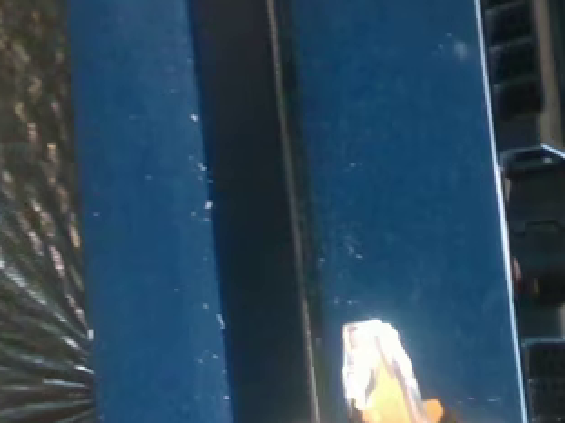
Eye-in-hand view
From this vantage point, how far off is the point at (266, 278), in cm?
Estimated at 41.3 cm.
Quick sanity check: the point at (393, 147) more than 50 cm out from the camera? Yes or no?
no
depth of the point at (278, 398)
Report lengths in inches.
Roughly 16.2 in.
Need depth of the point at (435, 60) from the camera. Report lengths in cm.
Roughly 35.5 cm from the viewpoint.
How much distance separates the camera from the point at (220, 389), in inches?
About 16.7 in from the camera.
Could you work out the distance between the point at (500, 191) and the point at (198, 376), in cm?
My estimate is 14.9 cm.
